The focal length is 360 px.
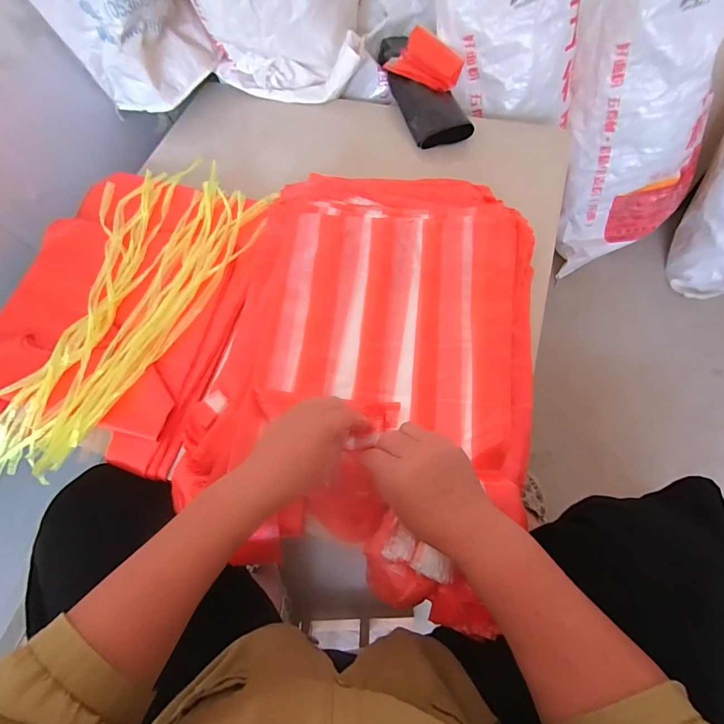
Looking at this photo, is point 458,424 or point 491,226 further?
point 491,226

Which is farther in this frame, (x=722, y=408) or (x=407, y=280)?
(x=722, y=408)

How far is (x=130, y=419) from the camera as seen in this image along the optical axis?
0.485 metres

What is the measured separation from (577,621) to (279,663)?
0.866 ft

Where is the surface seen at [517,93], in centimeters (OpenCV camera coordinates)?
(30.7, -53.1, 71.0)

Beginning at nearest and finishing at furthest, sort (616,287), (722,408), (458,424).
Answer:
(458,424), (722,408), (616,287)

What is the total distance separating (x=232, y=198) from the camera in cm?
61.4

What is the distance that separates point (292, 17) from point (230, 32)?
0.393ft

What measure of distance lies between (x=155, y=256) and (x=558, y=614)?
70.4 cm

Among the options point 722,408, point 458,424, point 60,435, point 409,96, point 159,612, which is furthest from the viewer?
point 722,408

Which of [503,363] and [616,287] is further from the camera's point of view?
[616,287]

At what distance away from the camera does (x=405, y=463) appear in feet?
1.069

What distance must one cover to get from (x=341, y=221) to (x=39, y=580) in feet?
1.985

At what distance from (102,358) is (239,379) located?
0.215m

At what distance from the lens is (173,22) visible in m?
0.706

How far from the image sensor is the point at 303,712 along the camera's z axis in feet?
0.888

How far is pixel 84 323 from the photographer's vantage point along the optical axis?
51.2cm

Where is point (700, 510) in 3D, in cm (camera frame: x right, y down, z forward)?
(32.8, 14.3, 34.7)

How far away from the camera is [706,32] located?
2.063 feet

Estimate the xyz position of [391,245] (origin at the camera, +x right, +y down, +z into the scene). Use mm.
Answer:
(41, -164, 502)

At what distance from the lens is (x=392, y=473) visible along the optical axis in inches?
12.81

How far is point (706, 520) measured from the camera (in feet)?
1.117

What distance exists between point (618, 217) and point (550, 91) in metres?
0.388
